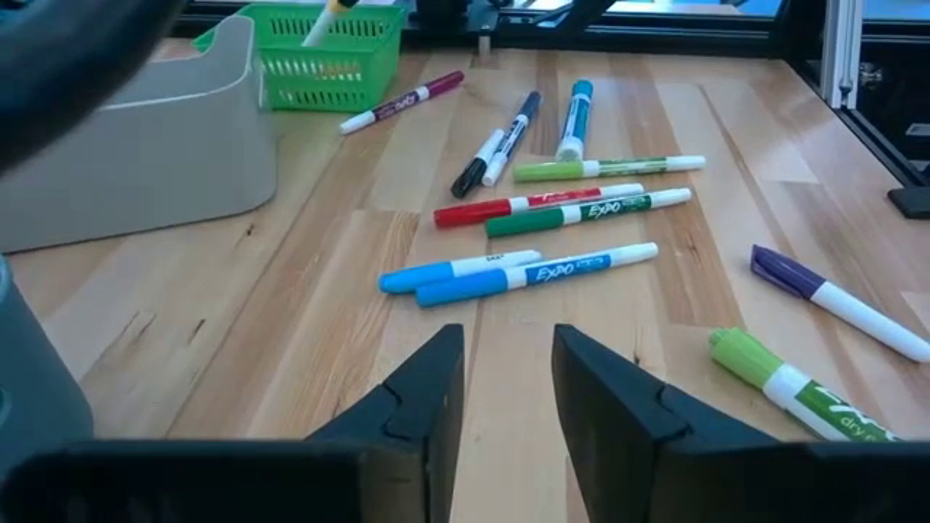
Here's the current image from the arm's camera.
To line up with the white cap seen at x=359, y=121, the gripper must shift left.
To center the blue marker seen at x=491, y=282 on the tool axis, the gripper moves 0.1 inches right and 1.4 inches down.
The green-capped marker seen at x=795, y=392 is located 5.9 inches from the end effector's fingertips.
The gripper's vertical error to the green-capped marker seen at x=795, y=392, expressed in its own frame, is 2.3 inches down.
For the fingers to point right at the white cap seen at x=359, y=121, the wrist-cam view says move up.
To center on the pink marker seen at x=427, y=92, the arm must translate left.
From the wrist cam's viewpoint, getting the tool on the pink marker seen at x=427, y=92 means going up.
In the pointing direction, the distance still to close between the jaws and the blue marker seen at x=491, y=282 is 5.2 inches.
